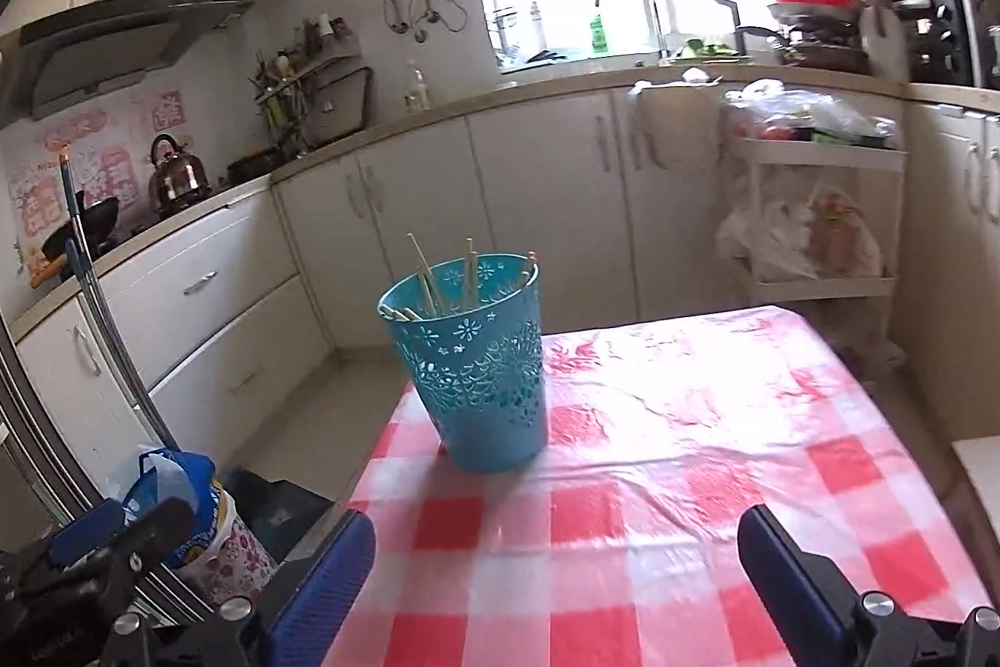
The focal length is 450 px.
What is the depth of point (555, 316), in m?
1.303
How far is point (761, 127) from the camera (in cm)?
66.1
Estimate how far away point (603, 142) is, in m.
0.971
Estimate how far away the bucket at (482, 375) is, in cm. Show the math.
Physical size: about 10.5 cm
Opposite edges: (415, 386), (541, 349)
Size in pixels = sqrt((541 - 415)^2 + (386 - 349)^2) = 131 px
Depth = focal length * physical size / size in pixels = 450 * 10.5 / 131 = 36.1 cm
